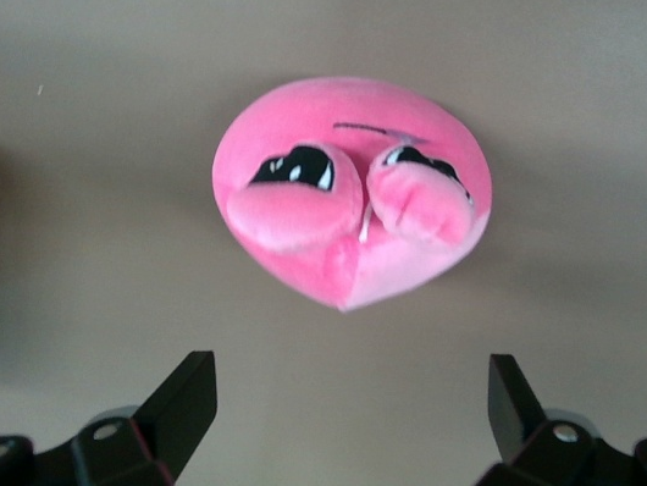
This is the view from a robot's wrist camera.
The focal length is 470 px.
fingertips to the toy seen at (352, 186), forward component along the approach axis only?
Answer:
2 in
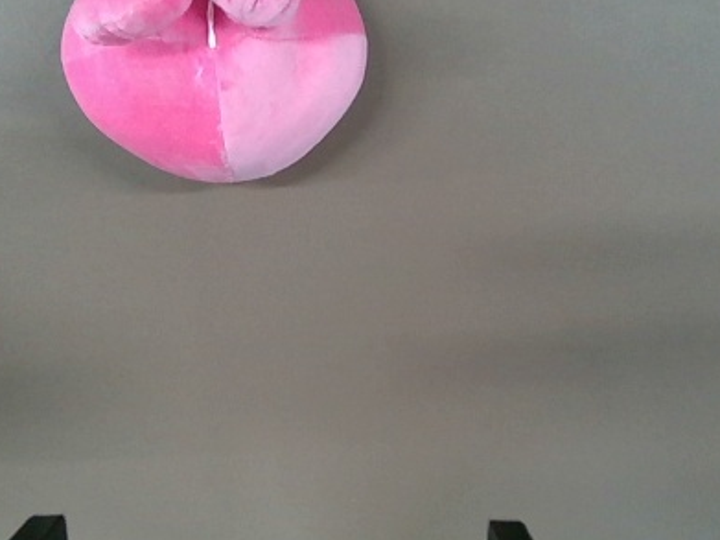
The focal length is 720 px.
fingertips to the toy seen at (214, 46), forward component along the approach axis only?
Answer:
9 in
